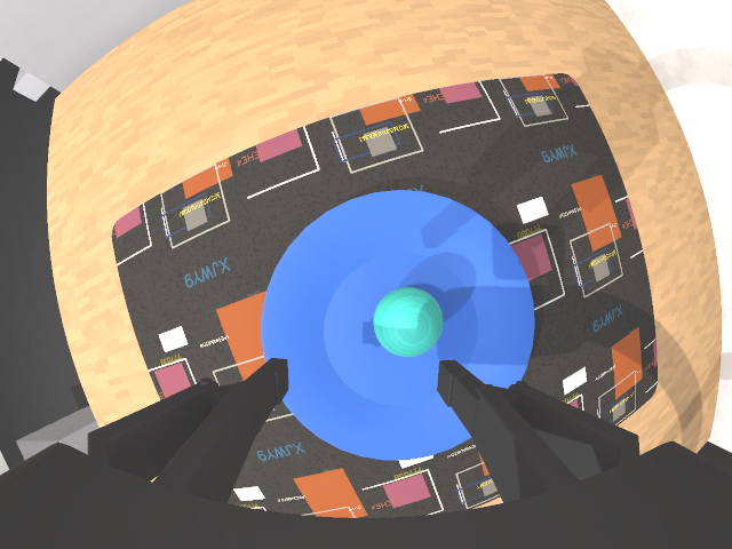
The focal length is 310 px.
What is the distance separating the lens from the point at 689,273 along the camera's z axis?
24.8cm

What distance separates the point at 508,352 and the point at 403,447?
0.119 metres

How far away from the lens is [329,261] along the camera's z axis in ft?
0.766

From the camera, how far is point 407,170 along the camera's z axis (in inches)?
9.61

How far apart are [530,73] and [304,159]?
258 millimetres

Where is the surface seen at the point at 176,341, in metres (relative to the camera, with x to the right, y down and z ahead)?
(-0.177, 0.062, 0.242)

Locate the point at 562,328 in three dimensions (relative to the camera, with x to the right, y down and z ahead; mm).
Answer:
(186, 52, 246)

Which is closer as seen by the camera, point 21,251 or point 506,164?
point 506,164

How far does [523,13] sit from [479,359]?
1.351 feet

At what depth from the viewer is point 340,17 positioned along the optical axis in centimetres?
24.4

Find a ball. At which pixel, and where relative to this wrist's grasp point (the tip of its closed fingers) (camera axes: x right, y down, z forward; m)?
(407, 321), offset (0.028, -0.021, 0.044)

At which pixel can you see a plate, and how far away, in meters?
(343,300), 0.240 meters

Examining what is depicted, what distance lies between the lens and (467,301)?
9.48 inches

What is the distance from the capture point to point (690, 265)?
0.248 metres

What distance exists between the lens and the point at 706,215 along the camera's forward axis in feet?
0.817

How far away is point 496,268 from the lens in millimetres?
231

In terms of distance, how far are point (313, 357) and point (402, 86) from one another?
25.2 cm

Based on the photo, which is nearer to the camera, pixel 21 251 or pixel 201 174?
pixel 201 174
